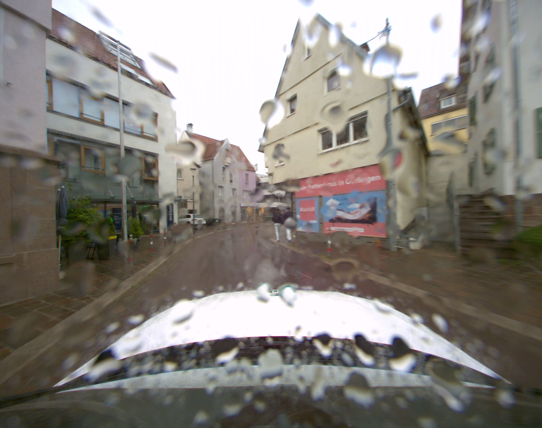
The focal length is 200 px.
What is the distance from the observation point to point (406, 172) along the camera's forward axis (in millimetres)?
8291

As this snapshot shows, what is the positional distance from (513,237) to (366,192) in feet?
13.8

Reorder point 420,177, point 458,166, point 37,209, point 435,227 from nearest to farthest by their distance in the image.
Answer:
1. point 37,209
2. point 435,227
3. point 420,177
4. point 458,166

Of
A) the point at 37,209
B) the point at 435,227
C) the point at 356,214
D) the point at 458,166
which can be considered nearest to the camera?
the point at 37,209

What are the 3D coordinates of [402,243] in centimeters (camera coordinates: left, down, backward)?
(-473, 113, -754)

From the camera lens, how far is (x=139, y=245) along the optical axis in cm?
951

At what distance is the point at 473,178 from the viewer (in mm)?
10754

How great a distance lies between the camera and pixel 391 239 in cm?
705

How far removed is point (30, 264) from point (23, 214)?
35.5 inches

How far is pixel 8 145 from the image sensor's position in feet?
11.5

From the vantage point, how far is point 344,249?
7897mm

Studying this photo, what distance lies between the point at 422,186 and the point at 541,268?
412 inches

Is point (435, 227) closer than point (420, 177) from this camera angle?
Yes

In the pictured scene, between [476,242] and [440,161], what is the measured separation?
1301 centimetres

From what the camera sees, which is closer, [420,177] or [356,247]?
[356,247]

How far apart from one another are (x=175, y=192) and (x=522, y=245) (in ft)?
61.4

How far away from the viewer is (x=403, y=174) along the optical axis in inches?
300

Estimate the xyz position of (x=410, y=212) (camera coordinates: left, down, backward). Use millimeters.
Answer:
(-6095, -3, -9086)

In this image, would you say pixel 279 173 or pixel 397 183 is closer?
pixel 397 183

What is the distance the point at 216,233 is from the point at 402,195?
13.4m

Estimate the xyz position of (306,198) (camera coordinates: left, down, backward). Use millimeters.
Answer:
(-1663, -772, -10822)

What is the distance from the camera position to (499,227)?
19.2 feet

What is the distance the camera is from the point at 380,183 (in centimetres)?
788
